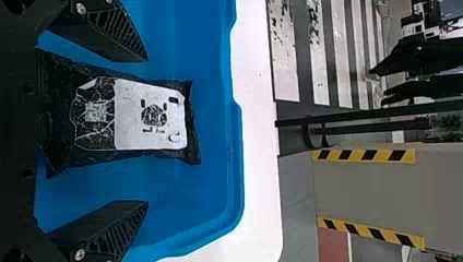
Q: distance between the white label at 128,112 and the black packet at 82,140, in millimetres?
37
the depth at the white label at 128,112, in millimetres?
184
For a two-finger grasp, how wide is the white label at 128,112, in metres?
0.054
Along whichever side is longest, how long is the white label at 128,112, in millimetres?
92
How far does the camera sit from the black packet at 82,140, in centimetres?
16.5
